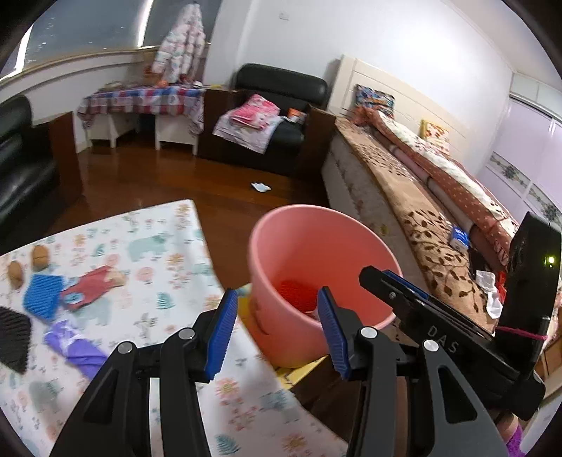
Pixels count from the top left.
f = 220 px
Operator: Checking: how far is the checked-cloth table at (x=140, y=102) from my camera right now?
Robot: 44.8 in
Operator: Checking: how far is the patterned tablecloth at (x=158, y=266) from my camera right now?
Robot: 9.3 in
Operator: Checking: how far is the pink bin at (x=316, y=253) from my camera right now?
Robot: 15.6 in
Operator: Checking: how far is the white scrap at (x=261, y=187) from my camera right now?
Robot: 53.5 in
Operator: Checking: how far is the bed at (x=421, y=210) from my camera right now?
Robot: 21.1 in
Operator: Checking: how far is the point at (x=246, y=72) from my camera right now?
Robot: 57.4 in
